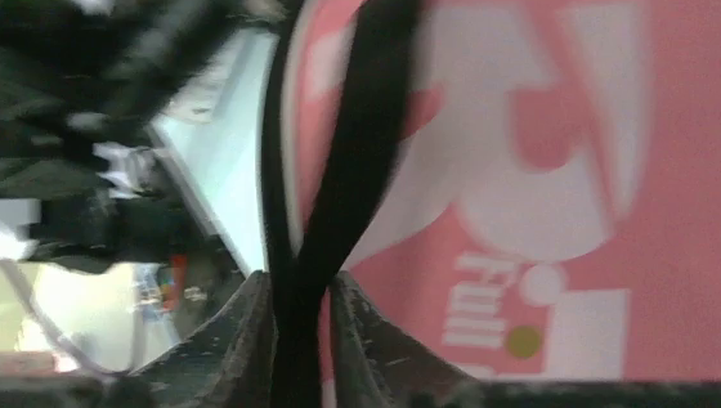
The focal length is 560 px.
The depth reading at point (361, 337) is 96 millimetres.
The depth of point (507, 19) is 275 millimetres.
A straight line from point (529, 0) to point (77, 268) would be 405 millimetres long.
